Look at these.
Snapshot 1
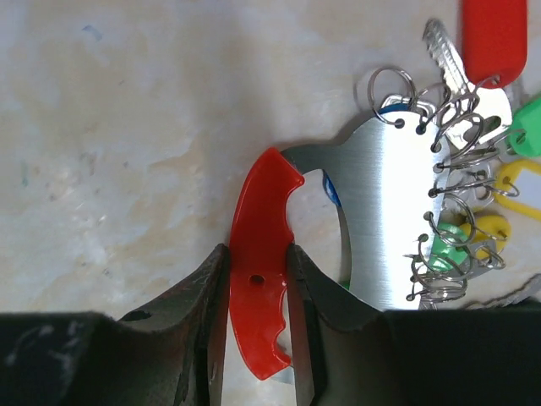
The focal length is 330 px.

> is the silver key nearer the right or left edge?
right
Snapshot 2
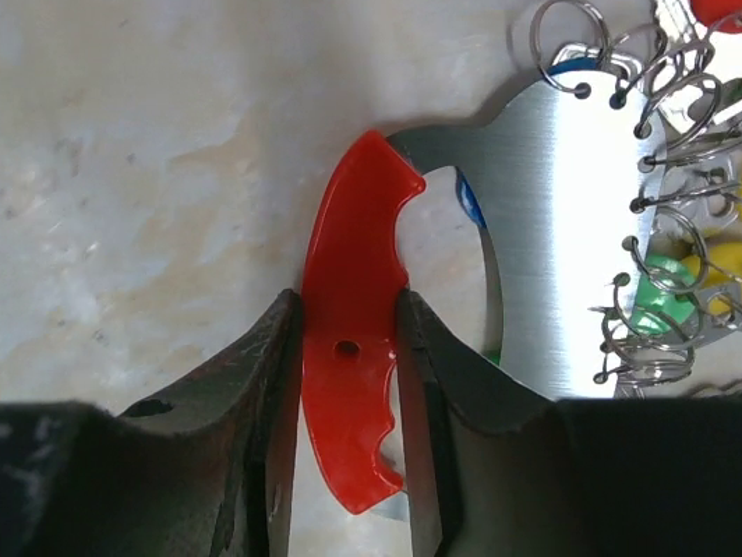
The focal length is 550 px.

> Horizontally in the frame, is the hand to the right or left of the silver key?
left
